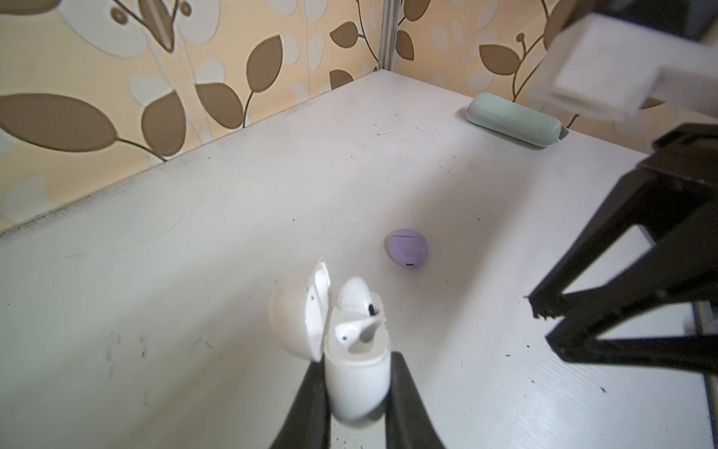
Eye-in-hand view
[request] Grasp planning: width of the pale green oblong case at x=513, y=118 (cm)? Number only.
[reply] 6.5
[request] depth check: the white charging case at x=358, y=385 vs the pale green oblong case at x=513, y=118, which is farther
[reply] pale green oblong case
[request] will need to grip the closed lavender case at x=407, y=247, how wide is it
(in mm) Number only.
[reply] 53
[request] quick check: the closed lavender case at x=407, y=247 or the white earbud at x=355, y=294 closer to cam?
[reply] white earbud
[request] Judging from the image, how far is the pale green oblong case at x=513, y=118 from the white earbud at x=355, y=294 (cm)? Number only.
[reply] 56.2
